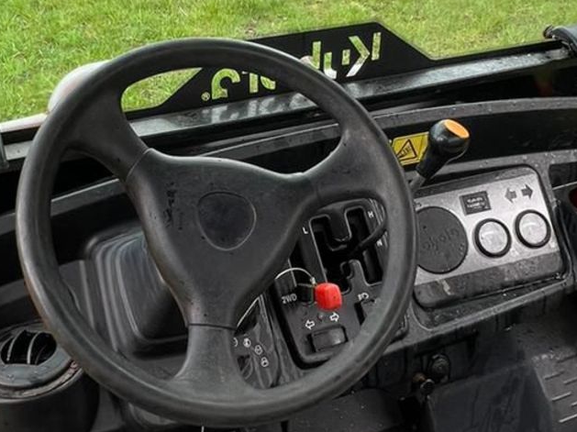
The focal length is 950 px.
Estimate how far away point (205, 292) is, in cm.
90.7
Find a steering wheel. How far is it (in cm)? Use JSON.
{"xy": [213, 235], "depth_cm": 92.2}
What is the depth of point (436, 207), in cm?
123.3
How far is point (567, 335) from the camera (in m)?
1.509
